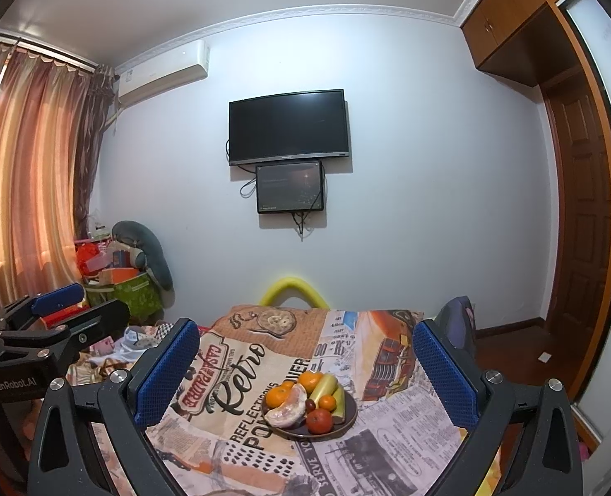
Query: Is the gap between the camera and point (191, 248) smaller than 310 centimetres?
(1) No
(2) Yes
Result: 2
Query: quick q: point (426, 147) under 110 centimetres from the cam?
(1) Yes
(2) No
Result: 2
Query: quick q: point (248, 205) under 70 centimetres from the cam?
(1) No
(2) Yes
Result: 1
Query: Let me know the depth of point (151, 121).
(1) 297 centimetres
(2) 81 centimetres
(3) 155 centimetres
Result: 3
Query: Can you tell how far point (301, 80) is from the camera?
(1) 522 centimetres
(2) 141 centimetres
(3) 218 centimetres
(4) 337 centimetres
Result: 2
